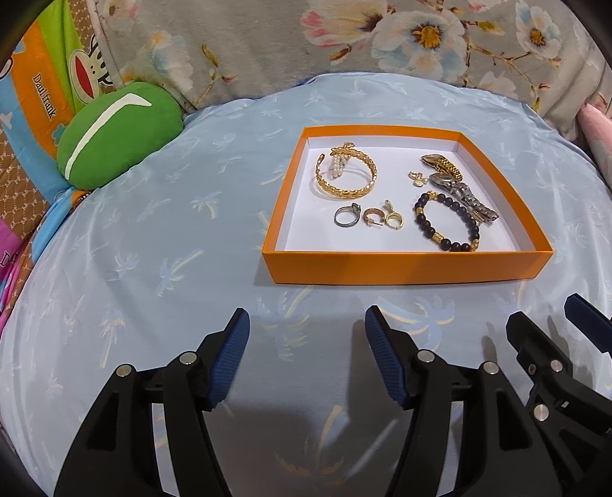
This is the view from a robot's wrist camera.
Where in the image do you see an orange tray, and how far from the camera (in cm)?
(406, 264), 12 centimeters
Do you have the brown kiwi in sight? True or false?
false
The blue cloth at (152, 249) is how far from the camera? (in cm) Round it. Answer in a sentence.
The camera is 20 centimeters from the blue cloth at (152, 249).
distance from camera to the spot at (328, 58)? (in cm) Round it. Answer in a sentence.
Its depth is about 39 centimeters.
